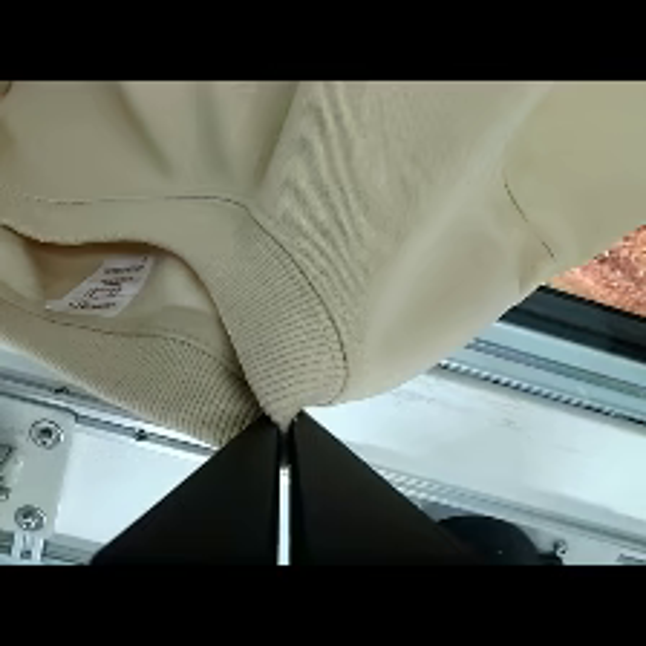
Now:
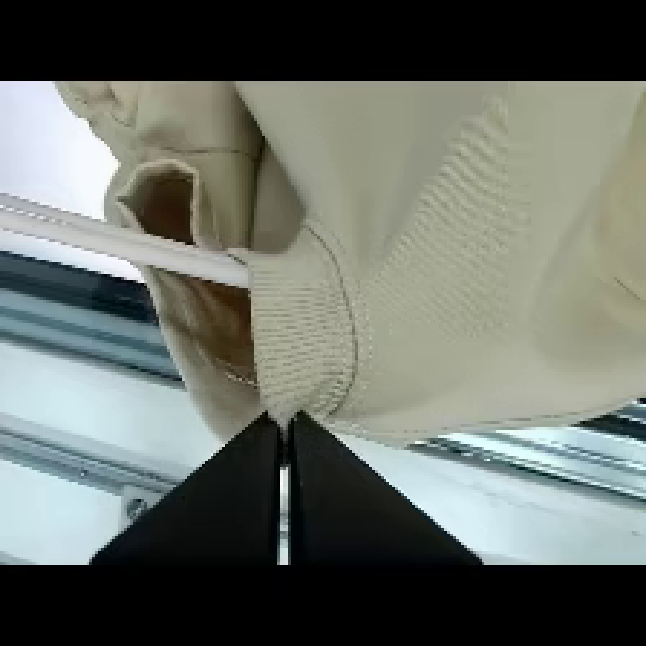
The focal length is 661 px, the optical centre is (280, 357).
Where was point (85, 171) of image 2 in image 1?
out of view
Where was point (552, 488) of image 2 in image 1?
[438, 380]
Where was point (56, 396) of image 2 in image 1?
out of view
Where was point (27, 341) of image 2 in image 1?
out of view
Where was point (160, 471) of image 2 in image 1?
out of view
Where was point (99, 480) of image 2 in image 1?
out of view
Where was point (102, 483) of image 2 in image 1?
out of view
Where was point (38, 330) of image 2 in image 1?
out of view
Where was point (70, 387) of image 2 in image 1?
out of view
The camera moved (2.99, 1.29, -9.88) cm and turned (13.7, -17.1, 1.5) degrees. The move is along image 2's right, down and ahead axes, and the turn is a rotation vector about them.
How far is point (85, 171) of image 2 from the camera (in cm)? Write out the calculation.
In image 1: out of view, so can't triangulate
Depth ≈ 49.5 cm
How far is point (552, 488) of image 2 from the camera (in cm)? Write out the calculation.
In image 1: (438, 380)
Lens distortion: small
With the camera's turn undone = (438, 380) rotated by (-13.7, 17.1, -1.5) degrees = (686, 550)
Shift in x = 686 - 552 = 134 px
Pixels from centre = 686 - 280 = 406 px
Depth = (focal length * move right - pixels from centre * move ahead) / shift = (661 * 2.99 - 406 * (-9.88)) / 134 = (1976.39 - (-4011.28)) / 134 = 5987.67 / 134 = 44.7 cm
